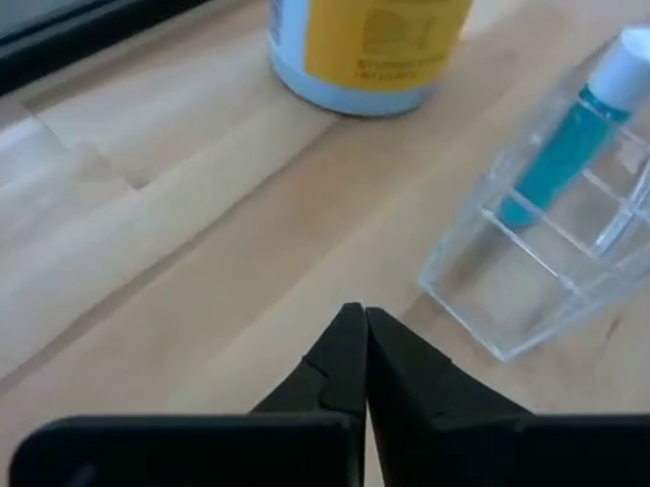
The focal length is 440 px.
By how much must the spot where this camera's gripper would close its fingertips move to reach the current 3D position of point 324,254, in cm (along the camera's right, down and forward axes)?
(-1.0, -1.4, 10.7)

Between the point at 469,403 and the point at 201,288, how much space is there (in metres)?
0.157

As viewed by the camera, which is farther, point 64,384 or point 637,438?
point 64,384

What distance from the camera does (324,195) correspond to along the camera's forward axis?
23.7 centimetres

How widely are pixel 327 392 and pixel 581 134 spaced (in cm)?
17.8

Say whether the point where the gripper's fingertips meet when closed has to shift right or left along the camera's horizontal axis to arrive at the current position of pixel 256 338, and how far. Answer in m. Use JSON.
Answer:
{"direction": "left", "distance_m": 0.039}

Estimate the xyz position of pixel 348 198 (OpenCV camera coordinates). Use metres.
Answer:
(0.013, -0.024, 0.238)

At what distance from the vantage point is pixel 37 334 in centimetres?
17.8

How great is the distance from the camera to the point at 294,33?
230mm

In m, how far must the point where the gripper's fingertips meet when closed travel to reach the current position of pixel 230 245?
0.118

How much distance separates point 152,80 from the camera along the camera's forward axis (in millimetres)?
265

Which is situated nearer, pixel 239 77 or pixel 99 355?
pixel 99 355

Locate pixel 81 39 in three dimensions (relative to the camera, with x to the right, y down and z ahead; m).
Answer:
(-0.144, -0.121, 0.258)

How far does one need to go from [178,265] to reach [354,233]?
88mm

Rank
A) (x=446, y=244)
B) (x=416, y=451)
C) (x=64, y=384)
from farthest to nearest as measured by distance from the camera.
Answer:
(x=446, y=244) > (x=64, y=384) > (x=416, y=451)

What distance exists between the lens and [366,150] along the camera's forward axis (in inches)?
10.11

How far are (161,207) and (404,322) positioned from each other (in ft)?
0.430

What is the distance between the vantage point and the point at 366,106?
0.817 feet

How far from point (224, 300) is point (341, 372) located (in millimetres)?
135

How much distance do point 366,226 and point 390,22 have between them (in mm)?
99

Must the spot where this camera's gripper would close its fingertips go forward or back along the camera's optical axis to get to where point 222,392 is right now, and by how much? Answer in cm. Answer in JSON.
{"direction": "forward", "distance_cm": 6.6}

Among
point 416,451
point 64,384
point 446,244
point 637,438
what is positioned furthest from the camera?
point 446,244

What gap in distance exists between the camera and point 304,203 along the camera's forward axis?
0.232 meters

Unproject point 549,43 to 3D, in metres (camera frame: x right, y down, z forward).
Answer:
(0.179, -0.160, 0.349)

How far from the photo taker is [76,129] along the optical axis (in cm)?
23.6

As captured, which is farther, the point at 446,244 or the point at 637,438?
the point at 446,244

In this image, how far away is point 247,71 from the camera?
281mm
